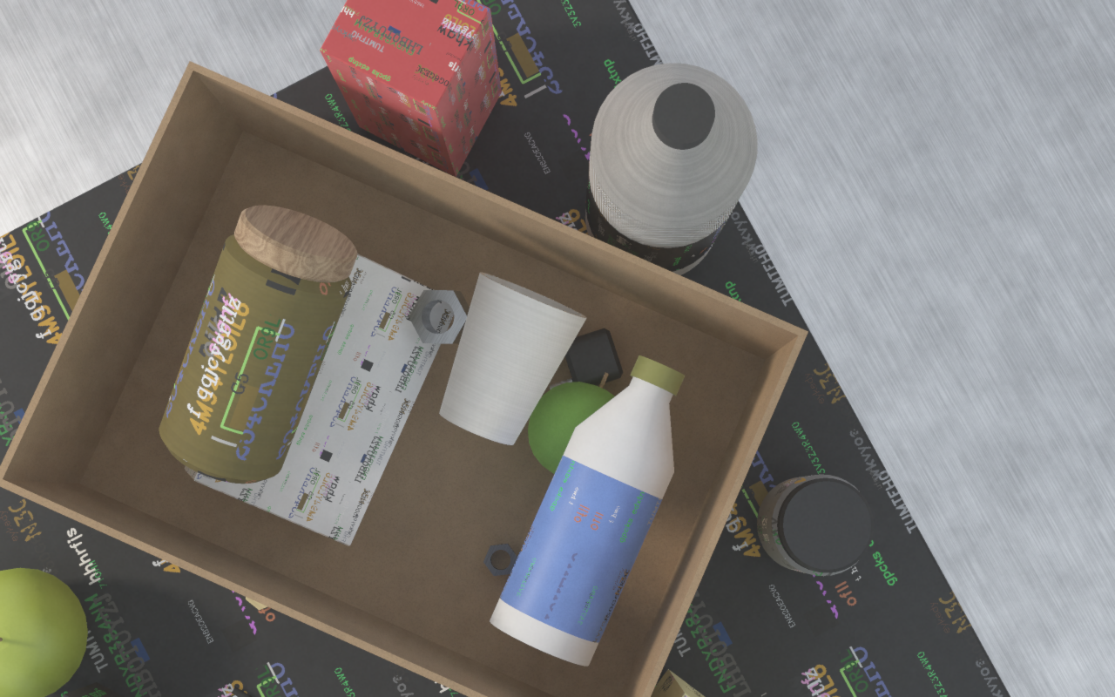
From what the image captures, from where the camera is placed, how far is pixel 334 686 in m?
1.189

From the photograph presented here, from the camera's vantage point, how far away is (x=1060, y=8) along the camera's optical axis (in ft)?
6.786

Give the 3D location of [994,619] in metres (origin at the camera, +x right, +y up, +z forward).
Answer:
(0.471, -0.292, 2.010)

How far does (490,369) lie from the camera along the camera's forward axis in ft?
3.560

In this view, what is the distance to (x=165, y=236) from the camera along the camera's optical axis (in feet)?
3.757

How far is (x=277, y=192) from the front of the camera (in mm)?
1214

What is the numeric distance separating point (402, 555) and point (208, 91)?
12.52 inches

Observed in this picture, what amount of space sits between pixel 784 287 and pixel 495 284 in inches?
8.84

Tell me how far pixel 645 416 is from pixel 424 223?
22.1 cm

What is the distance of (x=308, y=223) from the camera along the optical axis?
104.8 centimetres

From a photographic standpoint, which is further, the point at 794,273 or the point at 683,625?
the point at 794,273

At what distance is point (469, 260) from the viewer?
1210mm

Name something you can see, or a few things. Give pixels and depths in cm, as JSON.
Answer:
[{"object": "jar", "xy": [815, 524], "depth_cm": 108.9}, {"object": "box", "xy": [417, 73], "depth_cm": 101.5}]

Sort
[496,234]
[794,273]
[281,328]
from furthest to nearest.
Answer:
[794,273]
[496,234]
[281,328]

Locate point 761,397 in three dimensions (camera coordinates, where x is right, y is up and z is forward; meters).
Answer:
(0.121, -0.029, 1.101)

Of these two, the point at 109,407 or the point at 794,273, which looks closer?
the point at 109,407

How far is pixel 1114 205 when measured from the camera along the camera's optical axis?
204.9cm

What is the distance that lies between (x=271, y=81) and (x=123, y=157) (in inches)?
7.21
